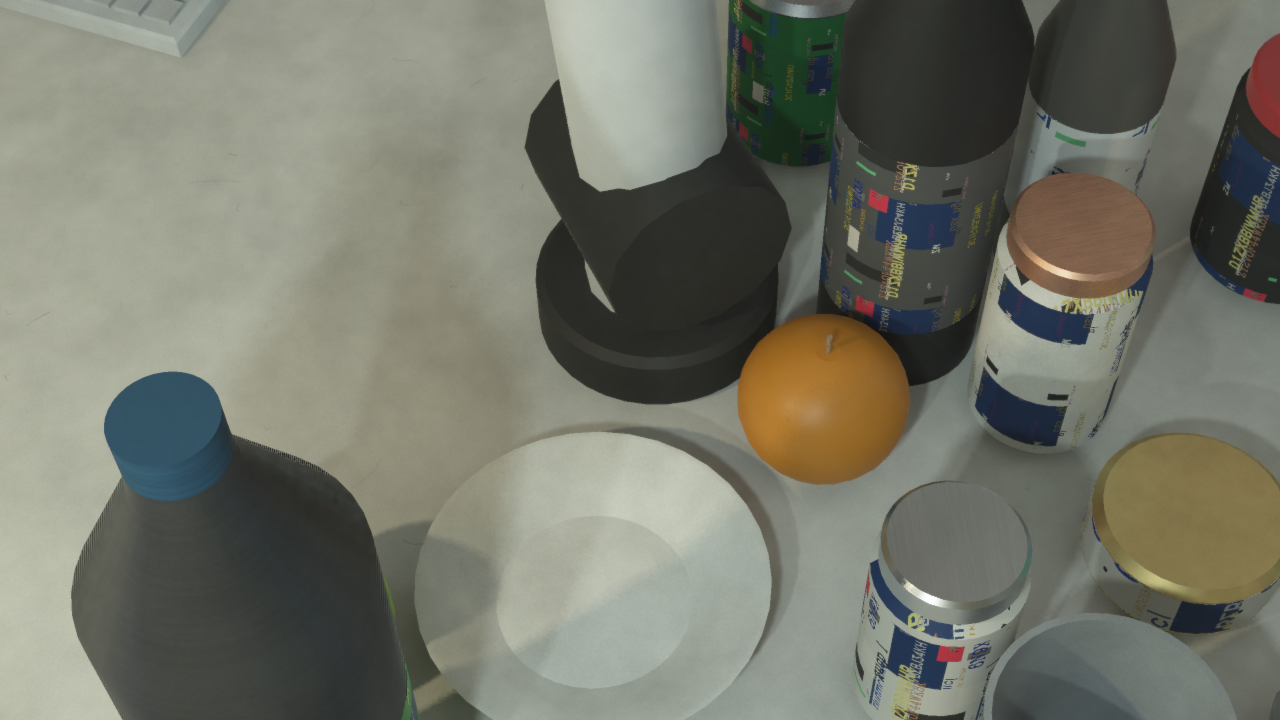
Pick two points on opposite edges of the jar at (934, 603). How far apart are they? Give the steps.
True size ≈ 5.8 cm
Edges: (865, 592), (1020, 617)
Apparent size = √((1020 − 865)² + (617 − 592)²) = 157 px
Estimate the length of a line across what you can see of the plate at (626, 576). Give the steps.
True size ≈ 15.0 cm
Edges: (415, 576), (770, 576)
Apparent size = 770 − 415 = 355 px
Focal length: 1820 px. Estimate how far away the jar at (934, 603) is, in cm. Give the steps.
Depth = focal length × true size / apparent size = 1820 × 5.8 / 157 = 67.2 cm
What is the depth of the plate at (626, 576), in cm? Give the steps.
Depth = focal length × true size / apparent size = 1820 × 15.0 / 355 = 76.9 cm
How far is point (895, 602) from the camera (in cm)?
67.4
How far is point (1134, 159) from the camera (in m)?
0.811
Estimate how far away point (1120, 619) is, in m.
0.682
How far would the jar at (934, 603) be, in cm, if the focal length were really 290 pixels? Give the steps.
Depth = focal length × true size / apparent size = 290 × 5.8 / 157 = 10.7 cm
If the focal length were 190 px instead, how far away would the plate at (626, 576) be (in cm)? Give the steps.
Depth = focal length × true size / apparent size = 190 × 15.0 / 355 = 8.0 cm
